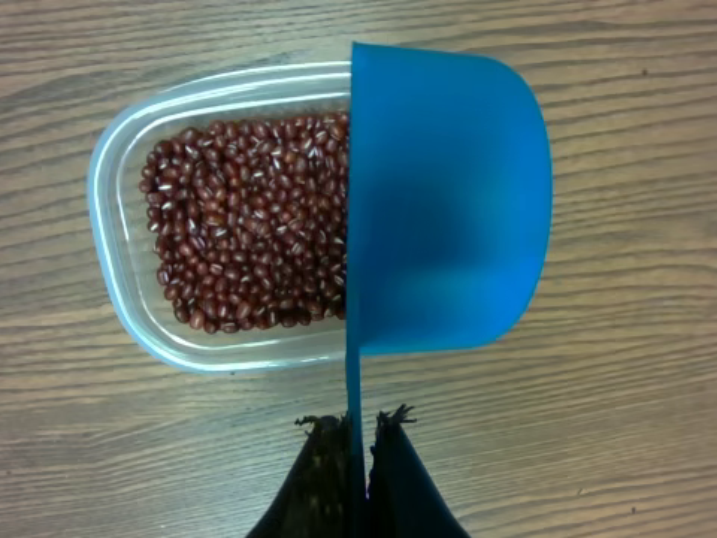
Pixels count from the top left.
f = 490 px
> Is the spot at pixel x=15, y=229 located more distant from the camera compared to the spot at pixel x=280, y=478? (yes/no)
no
> how far between the spot at pixel x=280, y=478 and the spot at pixel x=15, y=229
Report lengths in mm.
about 202mm
> Between the spot at pixel x=177, y=112 and the spot at pixel x=687, y=178, what's closest to the camera?
the spot at pixel x=177, y=112
> Let me know the depth of the spot at pixel x=230, y=99. Report lengths in mm.
about 188mm
> Checking: how far is the spot at pixel x=230, y=99 from the spot at pixel x=687, y=178, in mm?
about 257mm
> Compute the norm of the vector from the spot at pixel x=112, y=395 to the spot at pixel x=177, y=112. Report lengths in mm.
about 175mm
